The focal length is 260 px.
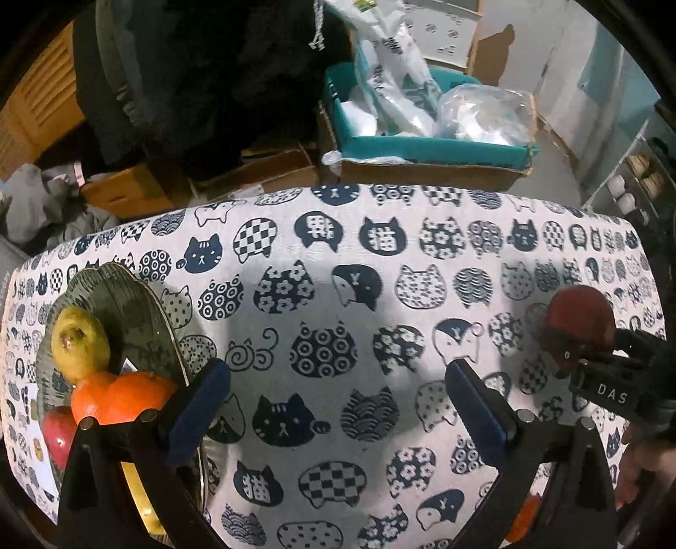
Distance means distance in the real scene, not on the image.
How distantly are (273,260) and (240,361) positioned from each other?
74 millimetres

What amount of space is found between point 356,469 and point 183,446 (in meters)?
0.109

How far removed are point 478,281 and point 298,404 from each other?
0.550 ft

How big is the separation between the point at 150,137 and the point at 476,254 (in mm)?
559

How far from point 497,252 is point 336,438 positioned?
199mm

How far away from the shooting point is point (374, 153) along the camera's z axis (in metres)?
0.303

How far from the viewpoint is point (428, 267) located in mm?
192

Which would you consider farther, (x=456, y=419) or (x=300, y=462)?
(x=456, y=419)

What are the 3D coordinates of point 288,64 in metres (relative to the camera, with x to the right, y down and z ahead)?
(-0.076, -0.352, 0.298)

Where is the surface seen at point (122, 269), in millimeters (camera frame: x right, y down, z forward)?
(-158, -12, 143)

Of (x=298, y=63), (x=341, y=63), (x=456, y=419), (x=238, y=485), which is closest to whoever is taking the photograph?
(x=238, y=485)

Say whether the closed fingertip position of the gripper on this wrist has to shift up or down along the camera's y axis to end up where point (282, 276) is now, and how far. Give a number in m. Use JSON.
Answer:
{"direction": "up", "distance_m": 0.041}

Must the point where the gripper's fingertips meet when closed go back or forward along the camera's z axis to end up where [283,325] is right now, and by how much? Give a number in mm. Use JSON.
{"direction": "forward", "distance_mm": 29}

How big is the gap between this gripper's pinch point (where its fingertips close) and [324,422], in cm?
4.8

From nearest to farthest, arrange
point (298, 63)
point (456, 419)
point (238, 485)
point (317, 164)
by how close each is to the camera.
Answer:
point (238, 485), point (456, 419), point (298, 63), point (317, 164)

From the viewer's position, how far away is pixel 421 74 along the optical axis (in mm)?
276

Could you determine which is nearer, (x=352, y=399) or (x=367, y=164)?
(x=352, y=399)

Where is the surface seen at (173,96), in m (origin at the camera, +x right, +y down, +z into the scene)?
(-0.237, -0.275, 0.244)

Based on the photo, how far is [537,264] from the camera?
20.1 cm

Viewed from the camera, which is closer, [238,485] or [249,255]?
[238,485]

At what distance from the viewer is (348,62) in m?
0.355

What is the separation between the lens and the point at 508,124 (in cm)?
30.3

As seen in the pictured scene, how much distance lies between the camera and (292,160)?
0.555 meters

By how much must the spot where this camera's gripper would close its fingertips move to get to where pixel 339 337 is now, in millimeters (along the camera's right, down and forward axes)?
(2, -3, 25)

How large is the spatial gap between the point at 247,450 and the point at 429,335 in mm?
146

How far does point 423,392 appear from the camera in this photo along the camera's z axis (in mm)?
157

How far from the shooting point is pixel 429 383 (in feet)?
0.525
